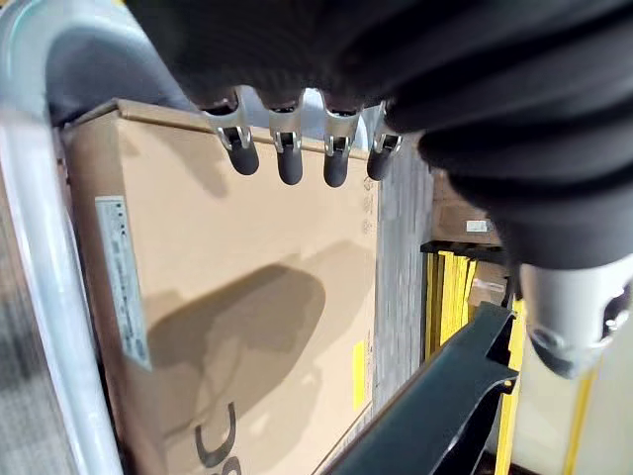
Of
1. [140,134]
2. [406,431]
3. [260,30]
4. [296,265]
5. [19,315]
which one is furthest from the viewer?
[19,315]

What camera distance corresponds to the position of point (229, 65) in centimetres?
7.3

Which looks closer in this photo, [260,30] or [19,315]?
[260,30]

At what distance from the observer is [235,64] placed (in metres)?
0.073

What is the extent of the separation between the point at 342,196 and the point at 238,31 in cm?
30.6

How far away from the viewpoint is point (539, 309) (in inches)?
3.02

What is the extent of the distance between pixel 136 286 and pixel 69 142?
10.6cm

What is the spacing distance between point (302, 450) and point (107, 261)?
0.292m

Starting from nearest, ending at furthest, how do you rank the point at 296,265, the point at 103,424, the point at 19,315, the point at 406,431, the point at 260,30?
the point at 260,30, the point at 406,431, the point at 103,424, the point at 296,265, the point at 19,315

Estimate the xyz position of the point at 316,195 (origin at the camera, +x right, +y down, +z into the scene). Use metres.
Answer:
(-0.007, -0.062, 0.326)

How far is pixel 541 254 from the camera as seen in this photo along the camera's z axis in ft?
0.216

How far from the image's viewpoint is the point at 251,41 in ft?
0.208

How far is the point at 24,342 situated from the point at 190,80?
0.717 metres

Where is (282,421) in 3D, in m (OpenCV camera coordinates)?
(-0.041, 0.172, 0.317)

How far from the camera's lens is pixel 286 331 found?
1.016 feet

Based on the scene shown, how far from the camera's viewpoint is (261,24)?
2.37 inches

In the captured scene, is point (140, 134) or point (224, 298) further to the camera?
point (224, 298)

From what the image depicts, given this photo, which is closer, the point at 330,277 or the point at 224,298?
the point at 224,298

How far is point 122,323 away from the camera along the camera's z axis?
0.714ft

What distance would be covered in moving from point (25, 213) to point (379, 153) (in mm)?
211

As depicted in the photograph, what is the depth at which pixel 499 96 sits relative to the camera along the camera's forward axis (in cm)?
4.9

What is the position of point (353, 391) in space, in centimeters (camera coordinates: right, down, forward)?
(4.5, 20.0, 44.7)

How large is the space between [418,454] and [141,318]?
0.614 ft
